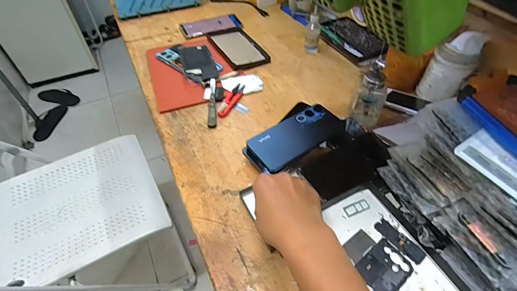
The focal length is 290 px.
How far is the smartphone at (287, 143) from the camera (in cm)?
50.2
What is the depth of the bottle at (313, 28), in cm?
69.3
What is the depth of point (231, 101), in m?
0.60
